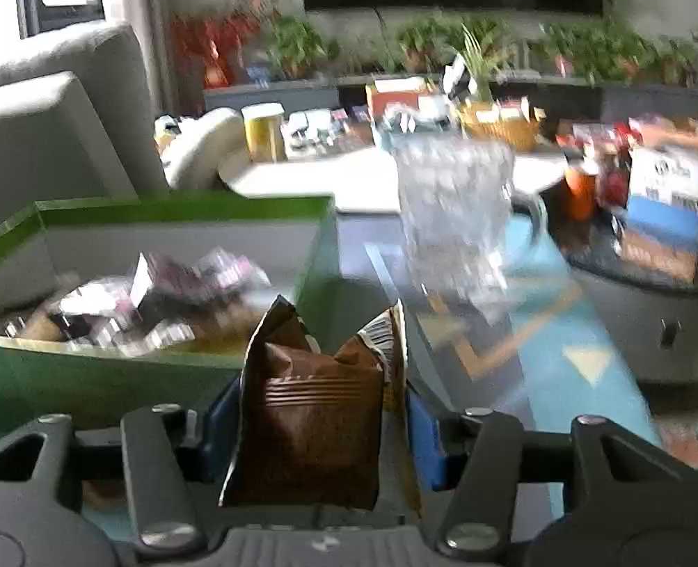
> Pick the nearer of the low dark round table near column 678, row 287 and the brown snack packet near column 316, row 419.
the brown snack packet
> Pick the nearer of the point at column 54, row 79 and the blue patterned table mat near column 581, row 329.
the blue patterned table mat near column 581, row 329
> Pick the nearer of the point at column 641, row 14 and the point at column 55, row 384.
the point at column 55, row 384
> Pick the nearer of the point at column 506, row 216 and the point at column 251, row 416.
the point at column 251, row 416
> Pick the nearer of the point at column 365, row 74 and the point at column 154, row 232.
the point at column 154, row 232
